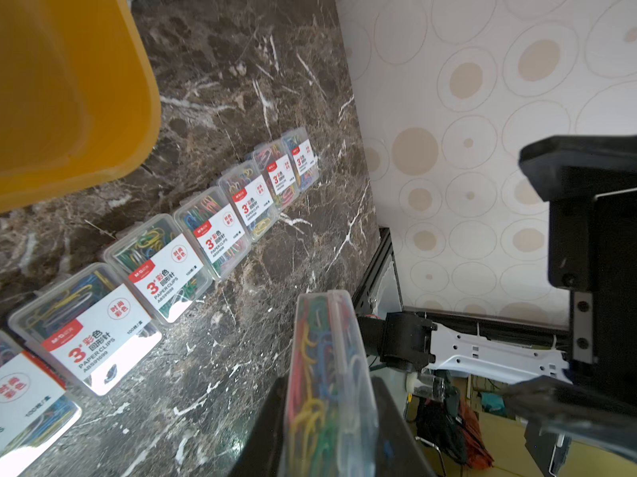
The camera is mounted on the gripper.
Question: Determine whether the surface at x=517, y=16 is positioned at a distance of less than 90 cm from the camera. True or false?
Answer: true

